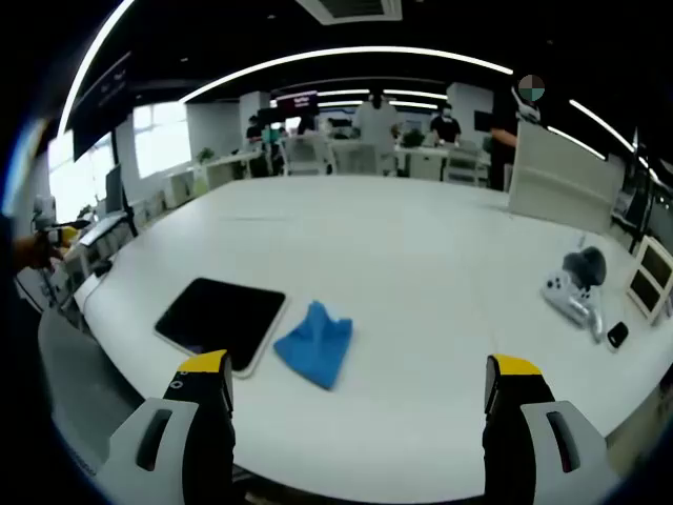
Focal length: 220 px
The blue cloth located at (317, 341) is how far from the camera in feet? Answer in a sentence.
Judging by eye, the blue cloth located at (317, 341) is 0.9 feet from the camera.
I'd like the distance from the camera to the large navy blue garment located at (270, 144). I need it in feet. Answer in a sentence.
This image doesn't seem to have a large navy blue garment in it.
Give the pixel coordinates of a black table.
I'd need a view that shows the black table, and this one doesn't.
